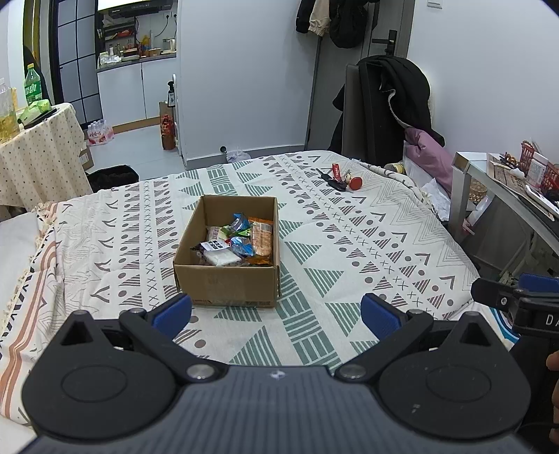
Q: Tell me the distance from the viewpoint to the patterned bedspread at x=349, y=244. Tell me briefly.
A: 56 centimeters from the camera.
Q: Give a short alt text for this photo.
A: Robot gripper facing a box of packets on a patterned cloth
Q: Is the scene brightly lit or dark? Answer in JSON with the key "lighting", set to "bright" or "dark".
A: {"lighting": "bright"}
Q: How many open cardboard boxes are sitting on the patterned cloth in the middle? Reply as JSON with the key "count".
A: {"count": 1}
